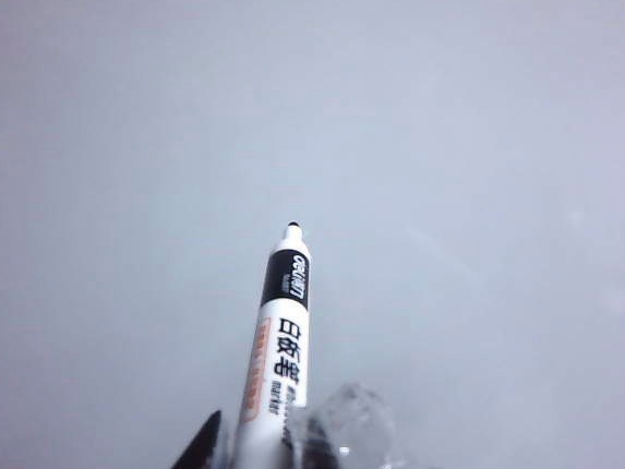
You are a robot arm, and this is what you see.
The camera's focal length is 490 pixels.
How far away from the viewer does the surface at x=225, y=300 sit? Answer in cm. A rough figure will do. Don't use digits.
Thirty-two centimetres.
How far away from the viewer does the surface at x=289, y=396 sit? Answer in cm. A rough figure will do. Don't use digits.
Eleven centimetres.
How far away from the viewer does the surface at x=209, y=425 sit? Answer in cm. A rough figure will do. Don't use digits.
Nine centimetres.
